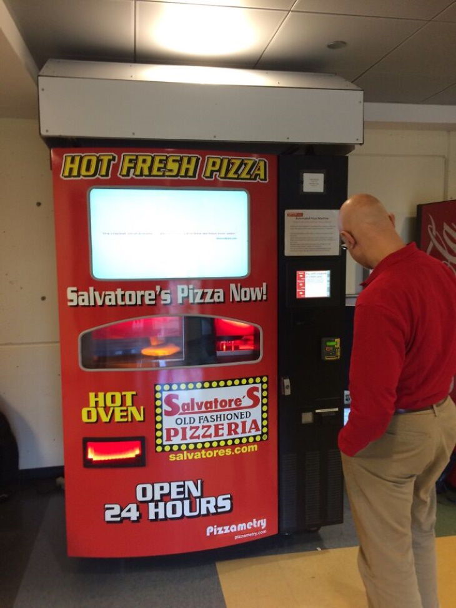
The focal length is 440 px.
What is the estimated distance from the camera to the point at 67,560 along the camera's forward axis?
2166 millimetres

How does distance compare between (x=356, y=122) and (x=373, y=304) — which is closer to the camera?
(x=373, y=304)

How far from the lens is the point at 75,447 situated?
6.34 ft

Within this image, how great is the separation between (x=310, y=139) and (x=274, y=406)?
124cm

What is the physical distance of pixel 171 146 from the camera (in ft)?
7.11

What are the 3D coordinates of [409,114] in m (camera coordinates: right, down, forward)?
(1.26, -1.32, 3.08)

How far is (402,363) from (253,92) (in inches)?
51.6

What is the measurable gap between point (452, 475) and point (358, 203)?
213 centimetres

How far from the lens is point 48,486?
2.85 m

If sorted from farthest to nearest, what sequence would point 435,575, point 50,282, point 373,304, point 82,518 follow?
point 50,282
point 82,518
point 435,575
point 373,304

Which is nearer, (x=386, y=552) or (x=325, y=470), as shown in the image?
(x=386, y=552)

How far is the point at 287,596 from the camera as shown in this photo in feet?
6.31

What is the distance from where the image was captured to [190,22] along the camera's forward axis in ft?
6.08

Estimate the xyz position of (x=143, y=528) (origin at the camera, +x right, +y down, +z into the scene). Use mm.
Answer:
(-377, 1008, 1982)

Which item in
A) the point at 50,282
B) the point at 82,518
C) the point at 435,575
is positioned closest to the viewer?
the point at 435,575

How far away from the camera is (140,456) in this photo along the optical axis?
76.7 inches

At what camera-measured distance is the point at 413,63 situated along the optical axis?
94.0 inches

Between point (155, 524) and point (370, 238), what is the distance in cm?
154

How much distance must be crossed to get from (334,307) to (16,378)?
2.06 meters

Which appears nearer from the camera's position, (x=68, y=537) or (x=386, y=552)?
(x=386, y=552)

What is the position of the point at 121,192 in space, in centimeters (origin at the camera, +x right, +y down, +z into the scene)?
(-45, -47, 187)

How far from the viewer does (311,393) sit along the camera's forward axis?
6.98 ft

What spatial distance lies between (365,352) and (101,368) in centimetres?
111
